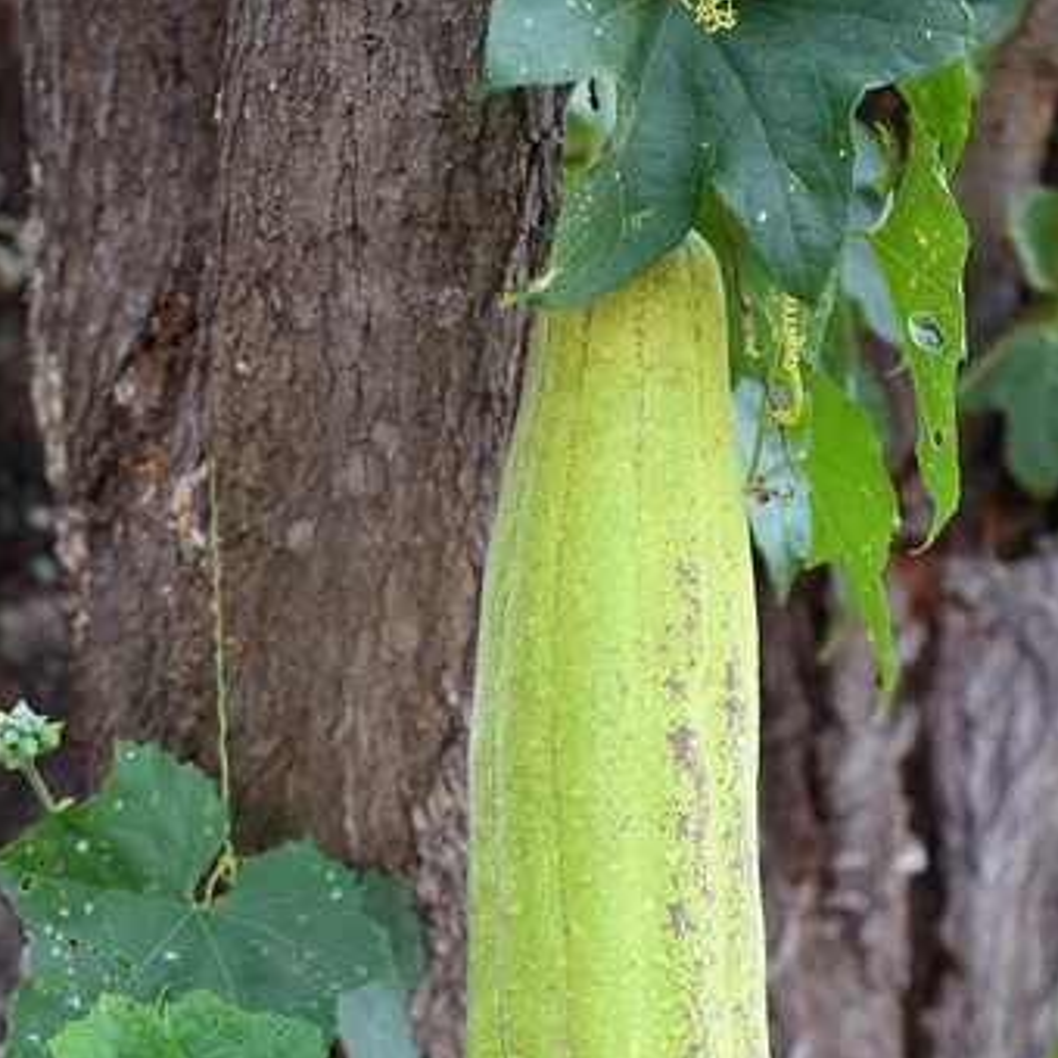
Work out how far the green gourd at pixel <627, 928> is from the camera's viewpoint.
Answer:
810 millimetres
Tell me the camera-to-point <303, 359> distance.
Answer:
910 millimetres
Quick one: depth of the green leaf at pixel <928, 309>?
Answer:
867 millimetres
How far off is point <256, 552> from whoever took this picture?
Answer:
951 millimetres
